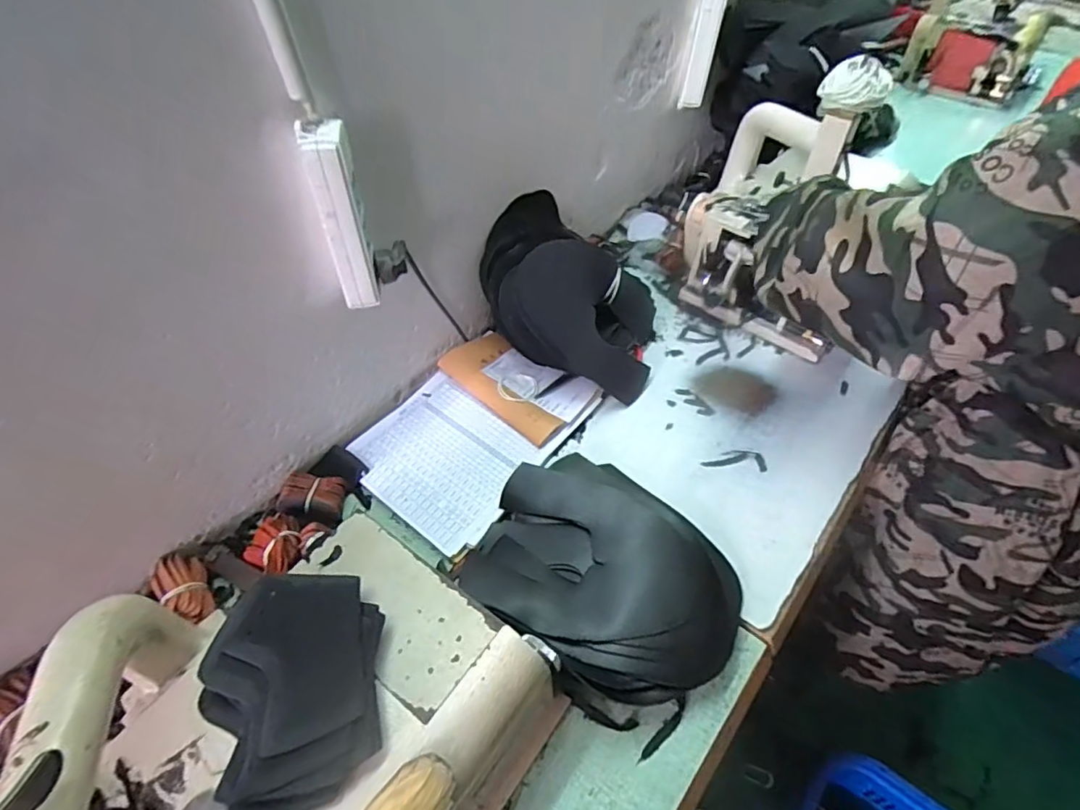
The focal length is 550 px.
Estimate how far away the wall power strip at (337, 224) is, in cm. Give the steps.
Endpoints: (317, 118), (361, 308)
Actual size ≈ 18.7 cm
Size in the image = √((361 - 317)² + (308 - 118)²) = 195 px
Distance = focal length × actual size / size in the image = 550 × 18.7 / 195 = 52.7 cm
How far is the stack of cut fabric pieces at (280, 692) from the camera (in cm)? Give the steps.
Endpoints: (290, 575), (290, 809)
Actual size ≈ 17.2 cm
Size in the image = 809 - 575 = 234 px
Distance = focal length × actual size / size in the image = 550 × 17.2 / 234 = 40.4 cm
